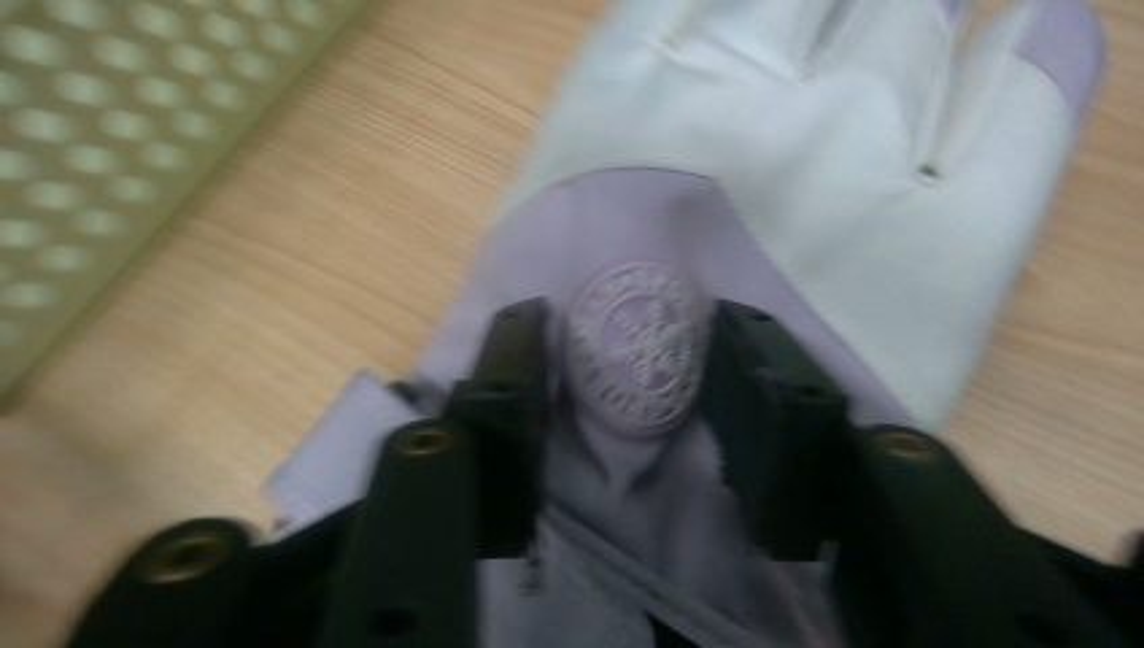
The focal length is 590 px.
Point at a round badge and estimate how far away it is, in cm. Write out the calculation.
Pixel: (638, 314)
Edges: (638, 263), (638, 433)
Size in pixels = 433 − 263 = 170 px
Physical size ≈ 3.1 cm
Depth = focal length × physical size / size in pixels = 590 × 3.1 / 170 = 10.8 cm
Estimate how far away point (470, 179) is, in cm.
20.6
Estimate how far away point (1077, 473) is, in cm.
14.7
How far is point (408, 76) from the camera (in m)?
0.23
